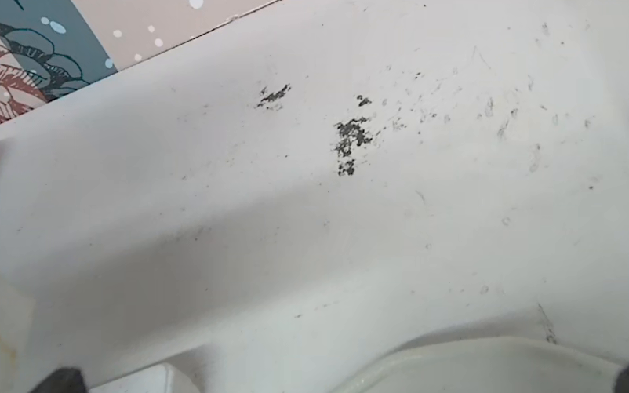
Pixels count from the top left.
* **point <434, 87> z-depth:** 0.338m
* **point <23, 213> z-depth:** 0.441m
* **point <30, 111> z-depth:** 0.554m
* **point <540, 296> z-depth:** 0.235m
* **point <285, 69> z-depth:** 0.421m
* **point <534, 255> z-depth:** 0.247m
